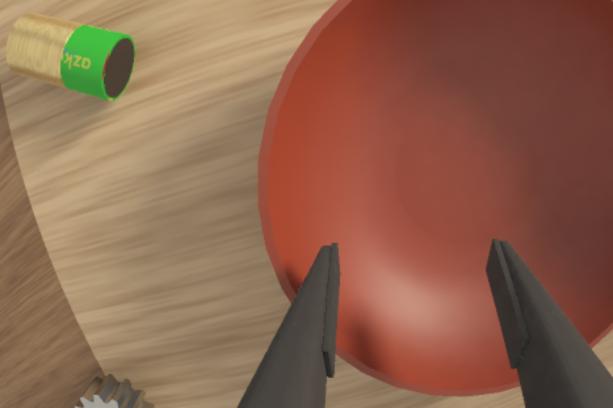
Robot hand: nearer to the bowl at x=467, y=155 or to the battery? Answer: The bowl
How much should the claw move across and up or down to aim at the surface at x=364, y=168, in millimeters? Answer: 16 mm left, 2 mm up
The surface at x=454, y=125, left or right of the fingertips, and how much, in millimeters? Answer: 20 mm right
Along the approach vector, what's the offset from the TCP to the surface at x=454, y=125, in millimeters? Answer: Approx. 58 mm
What advance is still needed to bring the fingertips level with the surface at x=364, y=168, in millimeters? Answer: Approx. 46 mm
Vertical offset of the surface at x=454, y=125 w.r.t. gripper axis, end-effector frame. Measure in millimeters. Answer: 15 mm up
